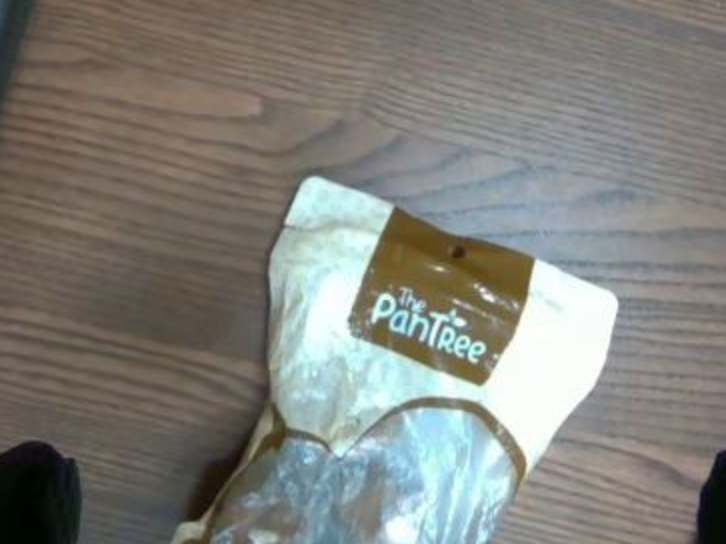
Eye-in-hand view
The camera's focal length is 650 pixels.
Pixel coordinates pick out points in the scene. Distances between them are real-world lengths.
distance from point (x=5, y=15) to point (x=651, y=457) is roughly 13.7 inches
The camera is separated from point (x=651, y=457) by 12.3 inches.
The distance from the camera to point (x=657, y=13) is 12.6 inches.
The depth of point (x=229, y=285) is 12.0 inches.
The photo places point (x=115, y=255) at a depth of 11.9 inches.
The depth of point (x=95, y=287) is 11.9 inches.
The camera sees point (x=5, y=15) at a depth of 10.4 inches.
